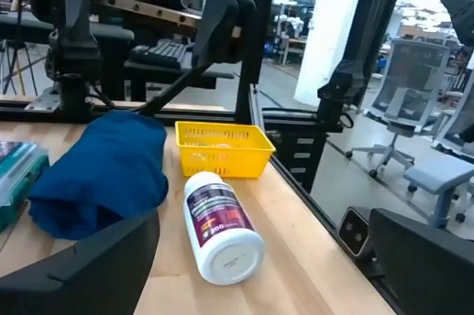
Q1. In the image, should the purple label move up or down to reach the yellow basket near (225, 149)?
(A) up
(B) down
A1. A

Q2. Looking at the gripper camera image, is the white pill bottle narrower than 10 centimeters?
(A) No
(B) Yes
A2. B

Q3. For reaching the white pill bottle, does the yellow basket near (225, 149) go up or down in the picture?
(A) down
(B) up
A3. A

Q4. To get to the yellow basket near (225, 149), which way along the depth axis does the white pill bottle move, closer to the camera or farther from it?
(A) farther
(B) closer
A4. A

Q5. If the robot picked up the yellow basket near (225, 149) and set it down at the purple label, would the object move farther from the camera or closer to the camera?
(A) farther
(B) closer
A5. B

